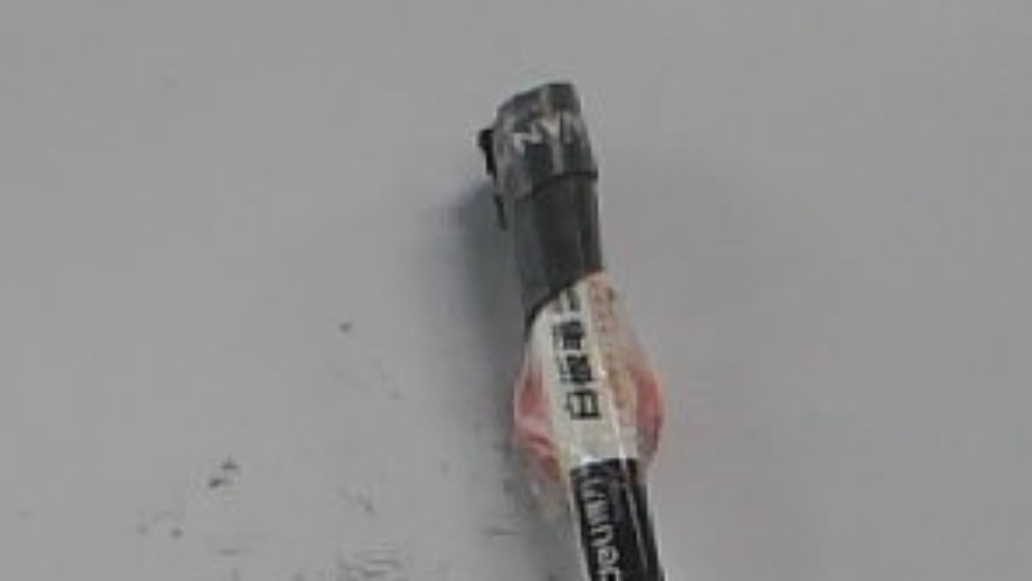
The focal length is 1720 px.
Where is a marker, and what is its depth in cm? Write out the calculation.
Location: (589, 400)
Edge pixels: (518, 434), (660, 416)
Size in the image = sqrt((660 - 518)^2 + (434 - 416)^2) = 143 px
Physical size ≈ 2.8 cm
Depth = focal length * physical size / size in the image = 1720 * 2.8 / 143 = 33.7 cm
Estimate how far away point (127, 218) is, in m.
0.38
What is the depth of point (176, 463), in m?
0.36
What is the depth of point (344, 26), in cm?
38.1
